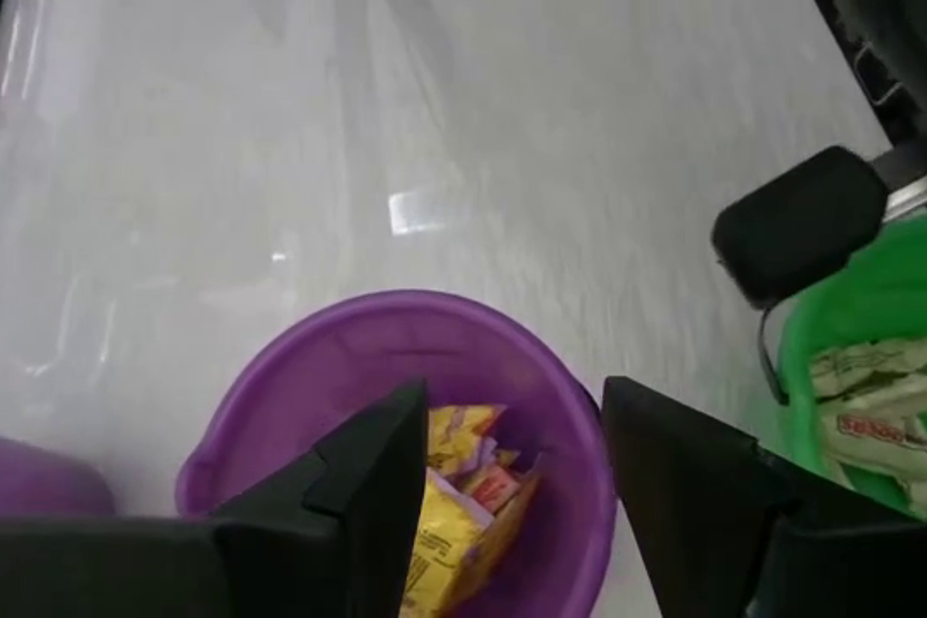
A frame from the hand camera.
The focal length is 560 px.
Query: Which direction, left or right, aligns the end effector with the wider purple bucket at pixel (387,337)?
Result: left
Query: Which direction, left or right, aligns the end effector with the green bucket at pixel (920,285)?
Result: right
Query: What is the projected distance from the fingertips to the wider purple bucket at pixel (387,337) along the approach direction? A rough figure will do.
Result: about 6 in
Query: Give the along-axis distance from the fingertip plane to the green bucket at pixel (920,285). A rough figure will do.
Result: about 6 in
